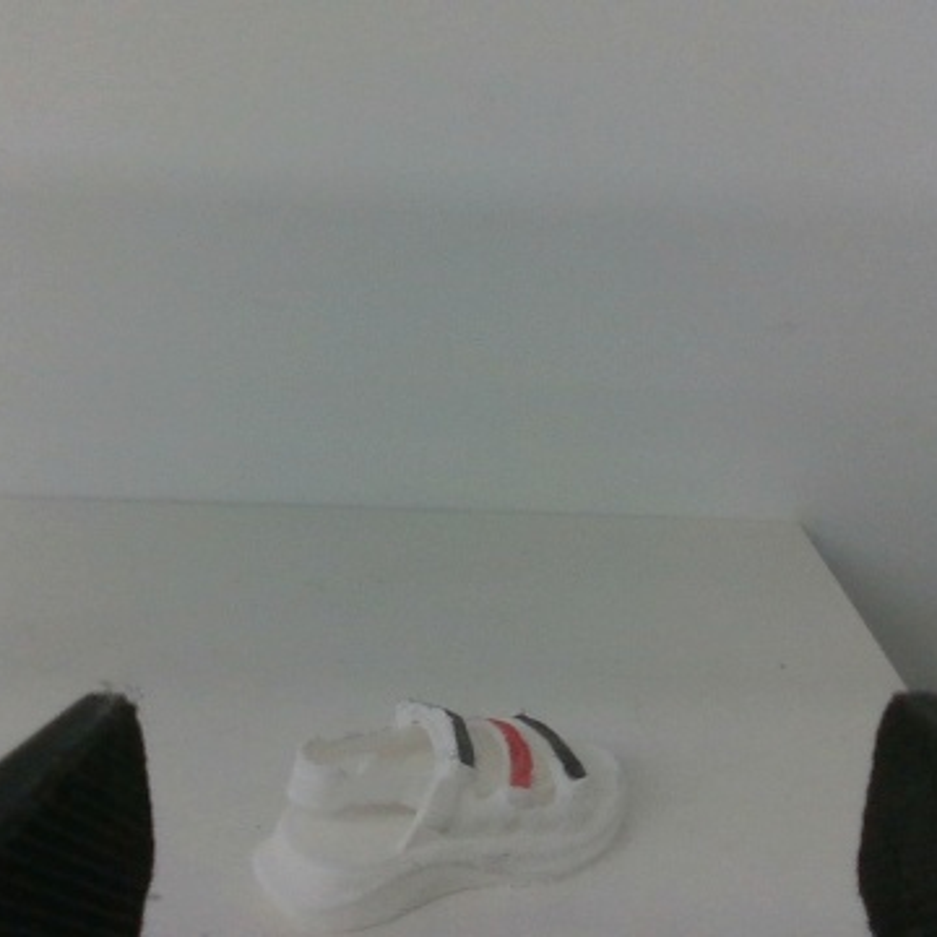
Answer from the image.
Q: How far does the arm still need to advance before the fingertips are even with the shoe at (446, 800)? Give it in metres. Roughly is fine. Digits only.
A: 0.23
